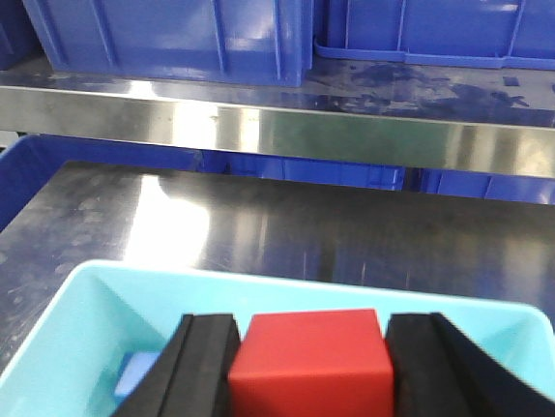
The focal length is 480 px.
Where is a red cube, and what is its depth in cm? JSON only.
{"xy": [312, 372], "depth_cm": 9.3}
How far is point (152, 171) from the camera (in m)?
0.588
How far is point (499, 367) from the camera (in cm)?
8.9
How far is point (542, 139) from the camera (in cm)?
48.2
